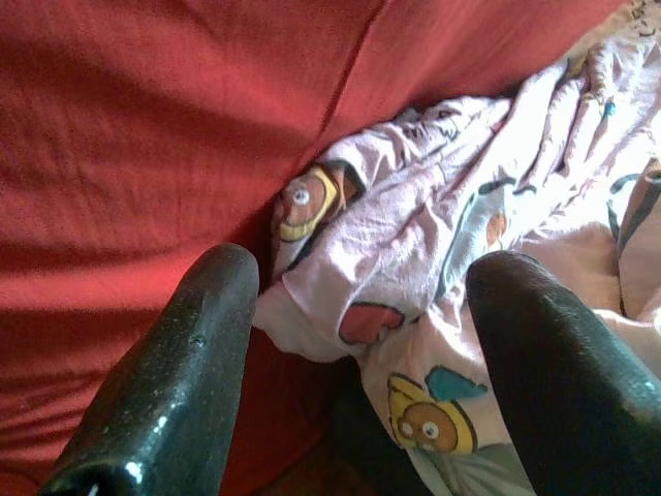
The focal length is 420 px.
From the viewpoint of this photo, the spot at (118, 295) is 8.8 in away.
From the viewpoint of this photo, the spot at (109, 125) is 5.6 in away.
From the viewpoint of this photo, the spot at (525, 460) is 3.0 in away.
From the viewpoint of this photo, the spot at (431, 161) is 15.3 in away.
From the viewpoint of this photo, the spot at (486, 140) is 16.5 in away.
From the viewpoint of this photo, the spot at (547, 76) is 22.7 in away.
